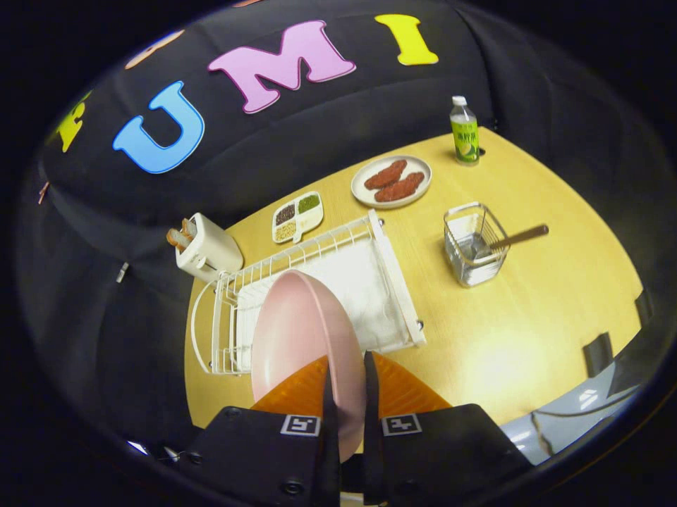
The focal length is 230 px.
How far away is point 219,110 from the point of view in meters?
0.480

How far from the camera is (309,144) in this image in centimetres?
65.4

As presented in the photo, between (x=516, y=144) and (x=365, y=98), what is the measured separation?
0.686 meters

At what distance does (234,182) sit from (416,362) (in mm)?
770

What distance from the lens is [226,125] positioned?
52.8 centimetres

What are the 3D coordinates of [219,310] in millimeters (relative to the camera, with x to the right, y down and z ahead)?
(-270, 144, 457)

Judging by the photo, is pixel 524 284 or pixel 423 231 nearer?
pixel 524 284

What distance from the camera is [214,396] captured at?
1.397 feet

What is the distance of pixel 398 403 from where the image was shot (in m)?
0.076

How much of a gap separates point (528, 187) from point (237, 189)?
85.2 centimetres

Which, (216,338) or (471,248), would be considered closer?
(471,248)

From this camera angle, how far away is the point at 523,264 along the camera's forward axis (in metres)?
0.301

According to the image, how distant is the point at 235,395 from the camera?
1.319ft

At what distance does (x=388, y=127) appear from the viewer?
2.122 ft

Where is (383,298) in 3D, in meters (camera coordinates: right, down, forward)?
(0.076, 0.090, 0.385)

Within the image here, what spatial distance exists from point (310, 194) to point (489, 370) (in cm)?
65.3

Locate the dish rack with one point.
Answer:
[321,282]
